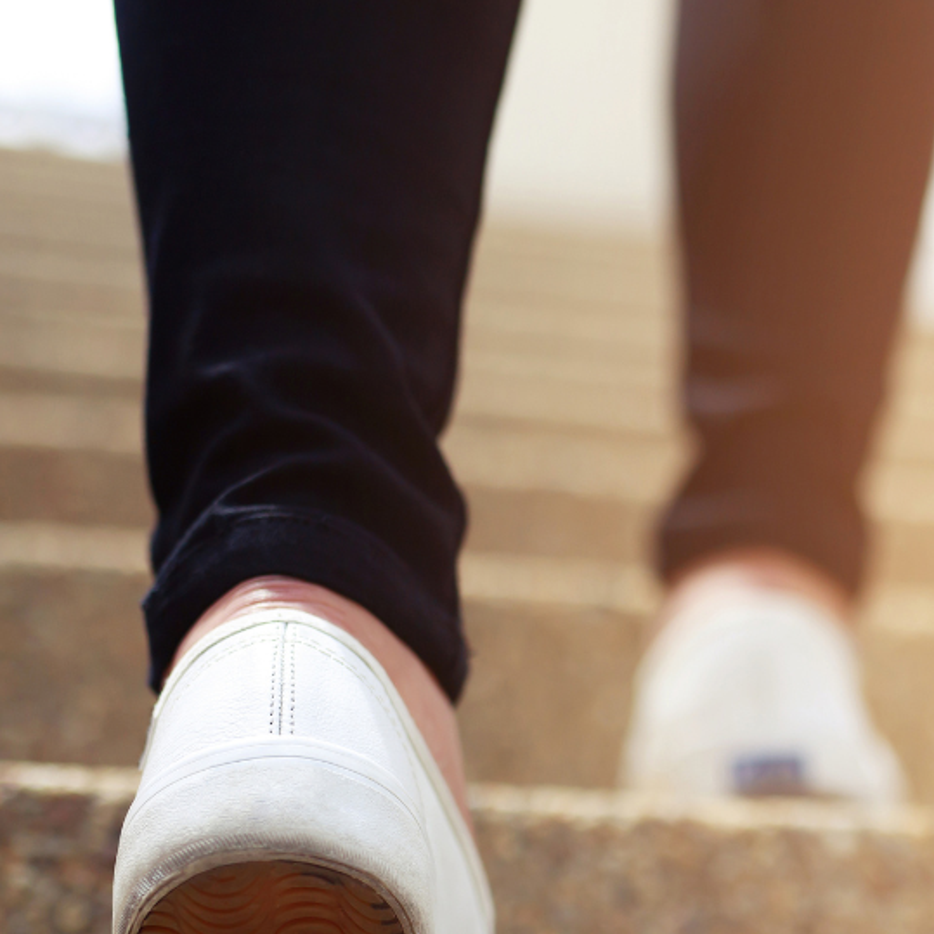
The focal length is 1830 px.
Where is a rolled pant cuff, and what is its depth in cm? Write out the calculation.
Location: (305, 562)
Edge pixels: (163, 565), (458, 607)
Span in the image = sqrt((458 - 163)^2 + (607 - 565)^2) = 298 px
True span ≈ 7.8 cm
Depth = focal length * true span / span in the image = 1830 * 7.8 / 298 = 47.9 cm
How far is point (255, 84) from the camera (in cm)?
48.4
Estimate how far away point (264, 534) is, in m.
0.470
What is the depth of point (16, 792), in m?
0.638
